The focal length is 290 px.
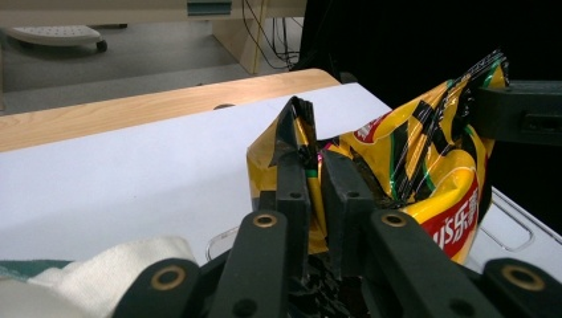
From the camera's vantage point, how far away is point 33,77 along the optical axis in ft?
4.38

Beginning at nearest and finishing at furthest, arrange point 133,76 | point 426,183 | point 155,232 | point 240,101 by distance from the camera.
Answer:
point 426,183
point 155,232
point 240,101
point 133,76

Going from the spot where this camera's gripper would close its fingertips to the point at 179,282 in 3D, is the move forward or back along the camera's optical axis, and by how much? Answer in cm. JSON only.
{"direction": "back", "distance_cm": 5.9}

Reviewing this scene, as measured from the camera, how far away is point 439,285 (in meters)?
0.05

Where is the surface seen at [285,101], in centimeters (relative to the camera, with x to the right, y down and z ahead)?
(0.7, -9.1, 45.1)

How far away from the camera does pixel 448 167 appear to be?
0.390 ft

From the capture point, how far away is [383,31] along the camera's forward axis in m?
1.28

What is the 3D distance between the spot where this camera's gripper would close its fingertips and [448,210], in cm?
5.3

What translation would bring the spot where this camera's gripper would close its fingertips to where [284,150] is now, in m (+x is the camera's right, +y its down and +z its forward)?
(-0.008, -0.011, -0.001)

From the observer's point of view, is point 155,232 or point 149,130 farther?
point 149,130

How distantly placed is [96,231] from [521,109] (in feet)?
1.01

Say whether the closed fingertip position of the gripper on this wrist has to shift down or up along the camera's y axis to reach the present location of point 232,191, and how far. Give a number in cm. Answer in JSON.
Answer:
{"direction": "down", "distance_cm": 2.7}

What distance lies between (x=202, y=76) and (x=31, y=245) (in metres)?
1.47

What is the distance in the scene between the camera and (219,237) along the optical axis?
10.53 inches

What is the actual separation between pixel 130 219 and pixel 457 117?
0.27 metres

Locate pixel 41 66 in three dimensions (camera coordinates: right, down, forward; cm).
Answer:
(-117.9, -45.5, 140.4)

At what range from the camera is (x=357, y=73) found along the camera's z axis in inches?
58.24

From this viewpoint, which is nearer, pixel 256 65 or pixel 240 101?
pixel 240 101

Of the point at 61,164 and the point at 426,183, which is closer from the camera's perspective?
the point at 426,183

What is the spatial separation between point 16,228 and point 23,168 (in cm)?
7.3

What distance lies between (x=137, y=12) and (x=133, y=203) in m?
1.22

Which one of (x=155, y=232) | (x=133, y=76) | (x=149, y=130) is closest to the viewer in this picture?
(x=155, y=232)

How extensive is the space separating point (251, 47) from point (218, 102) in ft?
4.21

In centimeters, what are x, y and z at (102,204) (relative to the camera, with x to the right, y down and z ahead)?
(-16.9, 4.3, 27.1)

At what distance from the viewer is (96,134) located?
334mm

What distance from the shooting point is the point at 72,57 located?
1.50 m

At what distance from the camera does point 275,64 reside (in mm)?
1722
